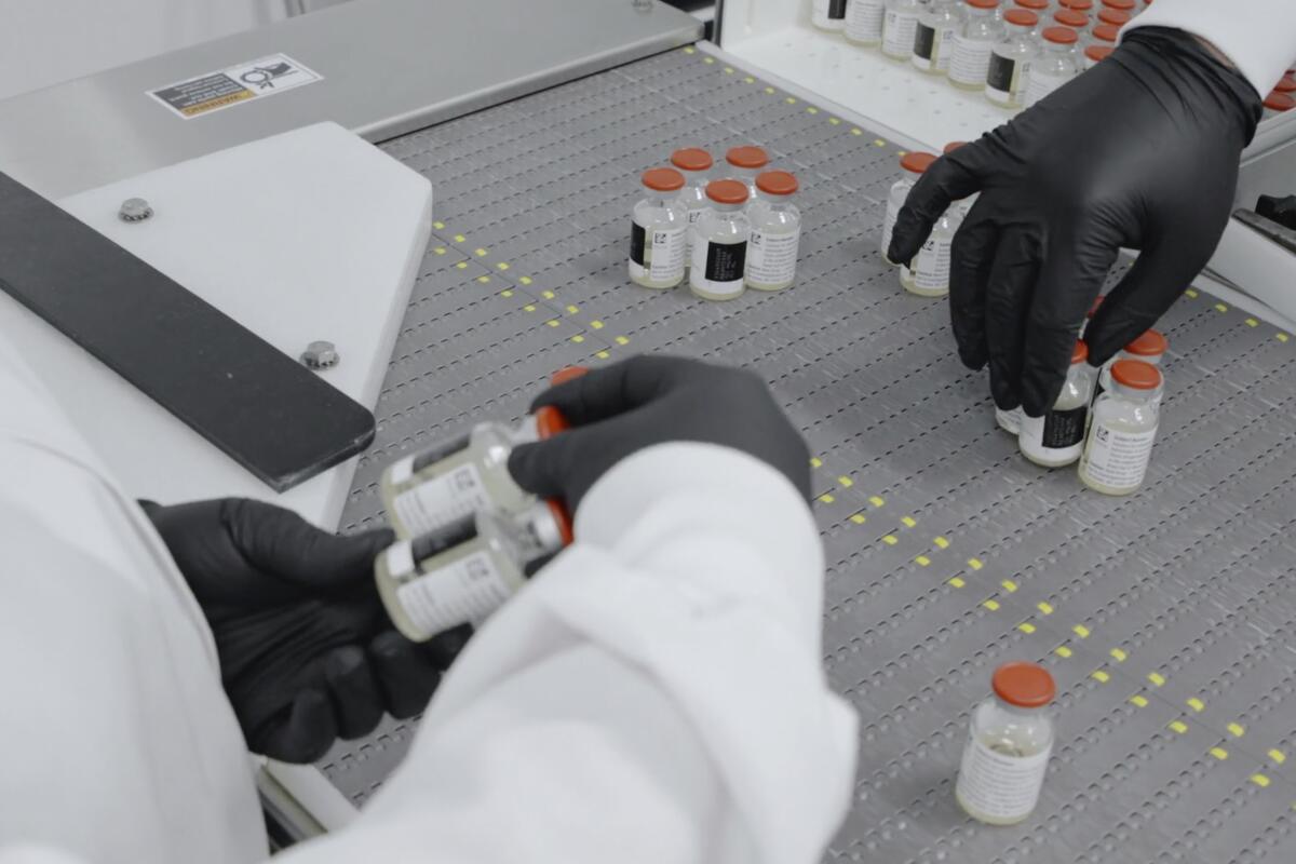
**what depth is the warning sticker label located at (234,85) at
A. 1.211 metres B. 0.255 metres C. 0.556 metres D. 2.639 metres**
A. 1.211 metres

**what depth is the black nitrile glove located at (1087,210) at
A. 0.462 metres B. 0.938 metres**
B. 0.938 metres

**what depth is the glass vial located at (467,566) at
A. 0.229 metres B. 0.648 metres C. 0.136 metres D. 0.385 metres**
B. 0.648 metres

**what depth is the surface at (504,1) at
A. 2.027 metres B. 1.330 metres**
B. 1.330 metres

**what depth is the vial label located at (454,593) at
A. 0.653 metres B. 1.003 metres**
A. 0.653 metres

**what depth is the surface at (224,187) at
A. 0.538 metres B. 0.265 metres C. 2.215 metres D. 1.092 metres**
D. 1.092 metres

